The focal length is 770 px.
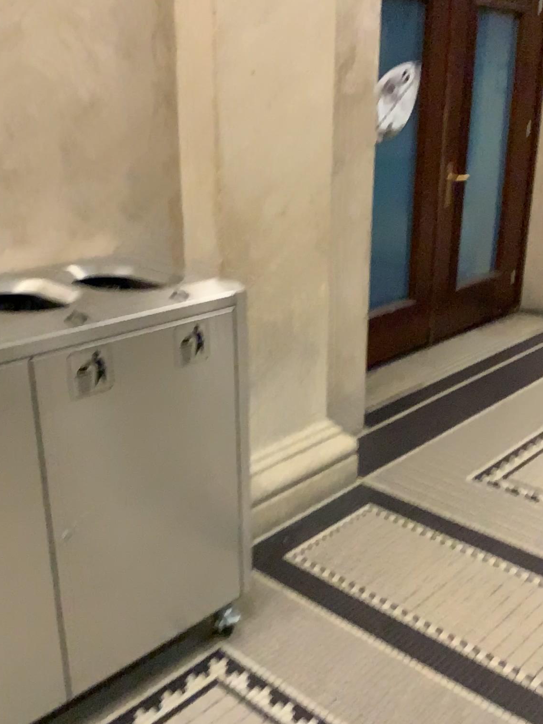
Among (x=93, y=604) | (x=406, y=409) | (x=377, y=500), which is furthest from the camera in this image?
(x=406, y=409)

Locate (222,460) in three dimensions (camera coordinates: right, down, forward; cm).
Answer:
(-13, 26, 200)

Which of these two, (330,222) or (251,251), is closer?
(251,251)

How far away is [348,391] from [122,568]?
1764 millimetres

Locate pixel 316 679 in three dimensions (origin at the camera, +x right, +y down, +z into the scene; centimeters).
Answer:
(12, 84, 202)

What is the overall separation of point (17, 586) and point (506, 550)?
1.66 metres

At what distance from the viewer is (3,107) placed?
198cm

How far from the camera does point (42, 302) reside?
72.2 inches

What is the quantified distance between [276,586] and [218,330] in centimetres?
97

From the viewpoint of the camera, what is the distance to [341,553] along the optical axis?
2.59 metres

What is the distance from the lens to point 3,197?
2.03 m

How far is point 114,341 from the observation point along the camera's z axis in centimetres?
166

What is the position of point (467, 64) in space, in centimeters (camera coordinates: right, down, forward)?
(116, -175, 450)

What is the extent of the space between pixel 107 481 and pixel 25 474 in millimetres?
210

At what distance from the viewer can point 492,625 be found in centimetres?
221

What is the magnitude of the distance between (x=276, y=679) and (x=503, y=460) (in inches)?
64.0

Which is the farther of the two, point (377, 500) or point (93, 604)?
point (377, 500)

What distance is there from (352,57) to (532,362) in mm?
2245

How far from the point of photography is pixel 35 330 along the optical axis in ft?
5.23

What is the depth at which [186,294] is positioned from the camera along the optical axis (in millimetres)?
1874

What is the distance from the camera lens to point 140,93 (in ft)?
7.41

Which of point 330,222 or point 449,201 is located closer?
point 330,222

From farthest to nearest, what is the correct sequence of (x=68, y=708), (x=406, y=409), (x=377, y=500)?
(x=406, y=409)
(x=377, y=500)
(x=68, y=708)
